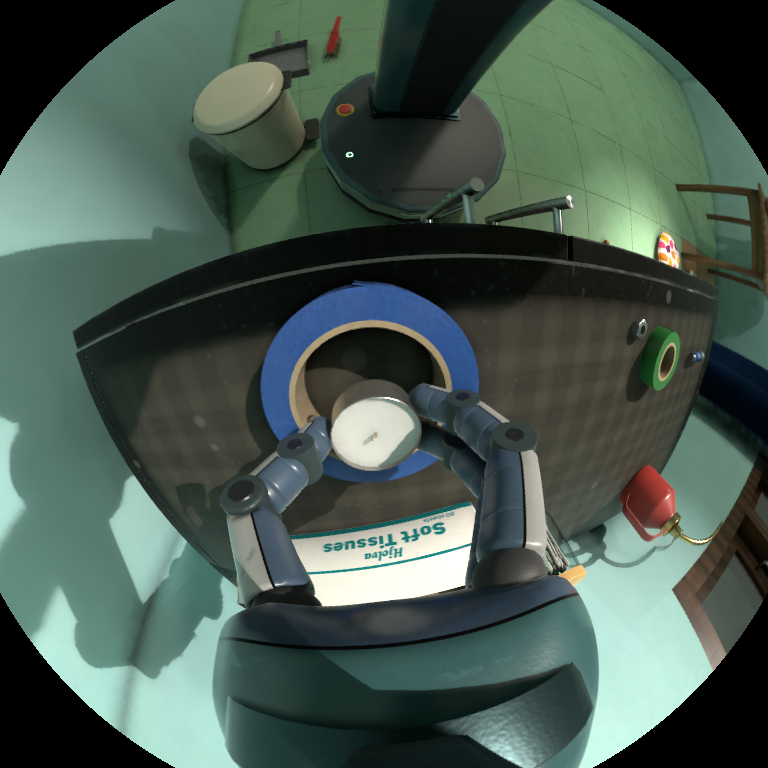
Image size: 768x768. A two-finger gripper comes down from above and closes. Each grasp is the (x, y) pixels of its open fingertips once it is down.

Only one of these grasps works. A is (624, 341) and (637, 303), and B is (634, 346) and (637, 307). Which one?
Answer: B

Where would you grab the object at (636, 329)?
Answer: [[631, 345], [641, 309]]

